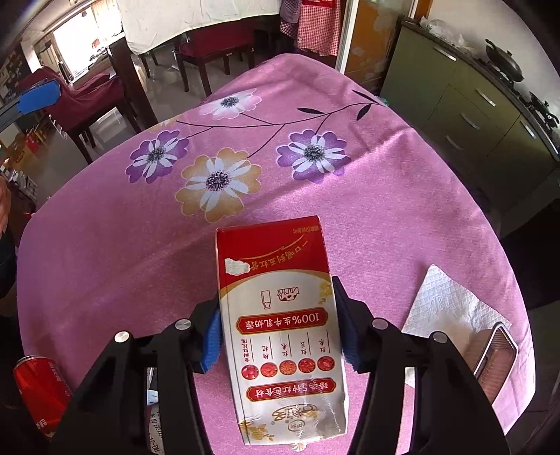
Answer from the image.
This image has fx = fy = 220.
How far does the camera sit from pixel column 283, row 187 in inches? Tell me briefly.
Answer: From the lens, pixel column 283, row 187 is about 6.5 inches away.
How far does the camera sit from the white napkin at column 444, row 307 in inches? Tell me briefly.
Answer: From the lens, the white napkin at column 444, row 307 is about 4.8 inches away.
How far does the camera sit from pixel column 253, row 361 in inches? Tell me briefly.
Answer: From the lens, pixel column 253, row 361 is about 3.3 inches away.
How far does the camera sit from the pink flowered tablecloth at column 373, row 204 in inches? Tell me briefly.
Answer: From the lens, the pink flowered tablecloth at column 373, row 204 is about 6.2 inches away.
How far does the camera sit from pixel column 237, row 218 in inches? Tell me briefly.
Answer: From the lens, pixel column 237, row 218 is about 6.1 inches away.
How far does the camera sit from pixel column 456, row 202 in inches? Tell me briefly.
Answer: From the lens, pixel column 456, row 202 is about 5.5 inches away.
